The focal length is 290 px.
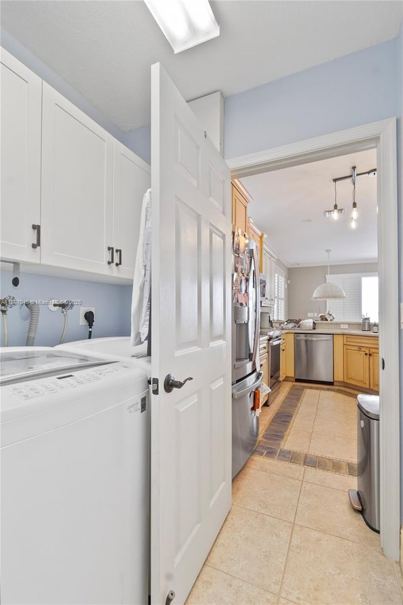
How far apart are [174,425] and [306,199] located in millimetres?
3472

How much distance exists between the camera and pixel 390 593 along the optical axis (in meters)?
1.28

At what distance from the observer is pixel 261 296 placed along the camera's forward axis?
4.49m

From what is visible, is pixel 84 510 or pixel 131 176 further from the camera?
pixel 131 176

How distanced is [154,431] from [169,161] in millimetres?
1000

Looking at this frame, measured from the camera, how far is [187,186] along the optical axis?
126cm

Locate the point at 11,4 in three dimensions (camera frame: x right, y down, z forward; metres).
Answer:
(-0.90, -1.41, 1.38)

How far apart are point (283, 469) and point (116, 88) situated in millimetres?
2985

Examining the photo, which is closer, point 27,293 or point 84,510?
point 84,510

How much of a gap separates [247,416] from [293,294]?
6.52 meters

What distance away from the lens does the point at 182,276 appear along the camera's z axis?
4.01 feet

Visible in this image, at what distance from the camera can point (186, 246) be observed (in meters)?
1.25

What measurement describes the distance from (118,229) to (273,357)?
10.4 feet

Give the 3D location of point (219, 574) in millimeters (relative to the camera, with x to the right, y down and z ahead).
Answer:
(84, 1271, 1359)

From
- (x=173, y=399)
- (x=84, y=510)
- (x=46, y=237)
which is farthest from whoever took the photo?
(x=46, y=237)

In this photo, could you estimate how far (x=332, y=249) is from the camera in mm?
6379

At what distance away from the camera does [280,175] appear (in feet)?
10.2

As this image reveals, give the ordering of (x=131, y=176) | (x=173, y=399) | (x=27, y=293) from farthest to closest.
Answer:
(x=131, y=176) > (x=27, y=293) > (x=173, y=399)

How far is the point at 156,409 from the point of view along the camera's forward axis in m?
1.03

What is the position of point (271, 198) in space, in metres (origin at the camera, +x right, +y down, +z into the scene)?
(0.89, -1.32, 3.70)

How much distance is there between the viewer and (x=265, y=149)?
1.80 meters

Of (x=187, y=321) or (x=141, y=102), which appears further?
(x=141, y=102)

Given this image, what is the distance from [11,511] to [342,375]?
5015 mm
